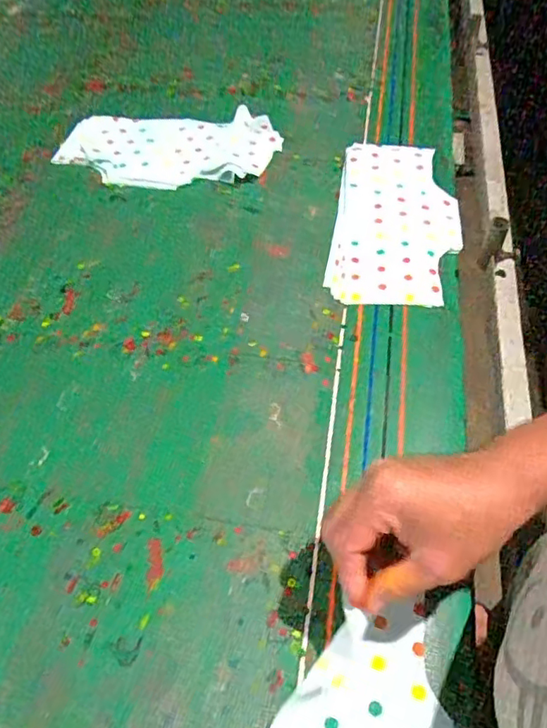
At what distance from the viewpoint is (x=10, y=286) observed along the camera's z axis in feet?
2.179

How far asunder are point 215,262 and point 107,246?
0.467 feet

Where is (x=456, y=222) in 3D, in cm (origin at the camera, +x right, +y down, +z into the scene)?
(22.1, -17.1, 69.2)

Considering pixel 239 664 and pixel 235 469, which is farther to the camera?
pixel 235 469

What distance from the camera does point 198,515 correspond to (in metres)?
0.468

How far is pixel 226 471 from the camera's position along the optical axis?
49.5cm

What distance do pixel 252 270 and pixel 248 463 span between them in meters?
0.253

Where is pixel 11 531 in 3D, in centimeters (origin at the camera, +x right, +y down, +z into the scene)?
(-22.0, 14.0, 46.4)

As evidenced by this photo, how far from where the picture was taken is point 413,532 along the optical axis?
1.131 ft

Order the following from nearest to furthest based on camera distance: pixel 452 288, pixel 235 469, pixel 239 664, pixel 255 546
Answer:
pixel 239 664 → pixel 255 546 → pixel 235 469 → pixel 452 288

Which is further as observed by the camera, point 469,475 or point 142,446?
point 142,446

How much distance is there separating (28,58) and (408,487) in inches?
54.74

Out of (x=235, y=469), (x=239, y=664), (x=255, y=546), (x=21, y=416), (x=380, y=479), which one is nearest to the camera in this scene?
(x=380, y=479)

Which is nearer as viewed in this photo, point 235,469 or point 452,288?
point 235,469

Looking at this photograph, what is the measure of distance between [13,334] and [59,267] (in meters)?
0.110

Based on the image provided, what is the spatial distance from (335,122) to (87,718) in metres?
0.786

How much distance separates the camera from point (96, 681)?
1.288ft

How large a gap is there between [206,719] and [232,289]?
0.421 metres

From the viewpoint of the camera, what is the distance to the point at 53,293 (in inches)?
25.67

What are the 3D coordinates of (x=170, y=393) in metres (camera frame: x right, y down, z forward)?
(-0.102, 0.029, 0.557)

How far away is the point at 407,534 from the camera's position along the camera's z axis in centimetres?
34.6

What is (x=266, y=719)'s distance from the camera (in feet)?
1.214

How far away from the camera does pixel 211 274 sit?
2.166ft
